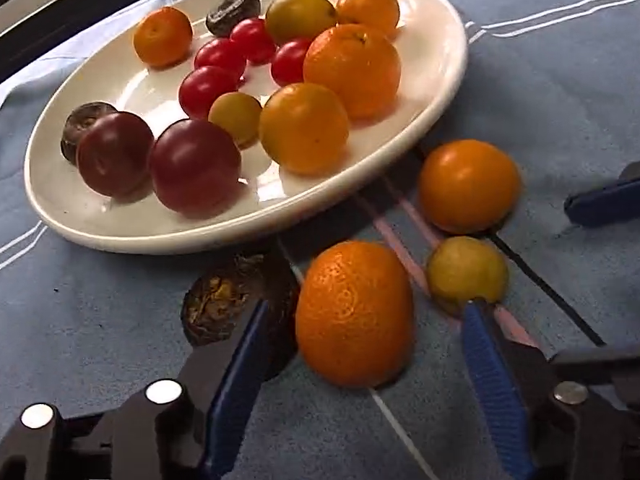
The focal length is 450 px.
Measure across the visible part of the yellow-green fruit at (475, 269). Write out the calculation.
Actual size ≈ 2.7 cm
Edges: (426, 282), (505, 262)
Size in the image = √((505 - 426)² + (282 - 262)²) = 81 px
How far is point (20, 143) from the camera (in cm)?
27.1
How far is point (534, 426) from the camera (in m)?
0.07
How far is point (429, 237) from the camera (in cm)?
17.1
